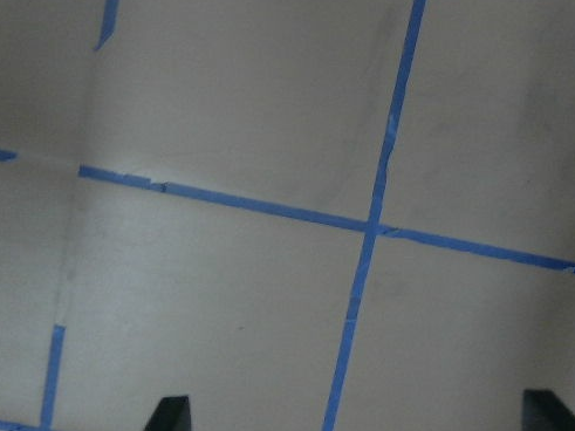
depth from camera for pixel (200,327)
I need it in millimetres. About 485 mm.
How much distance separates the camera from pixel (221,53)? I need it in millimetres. About 450 mm.
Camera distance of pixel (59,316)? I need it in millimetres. About 488 mm.
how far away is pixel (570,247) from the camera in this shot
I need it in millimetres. About 462 mm.
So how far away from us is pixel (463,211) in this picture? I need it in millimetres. About 461 mm.
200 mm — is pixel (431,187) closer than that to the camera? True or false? False.
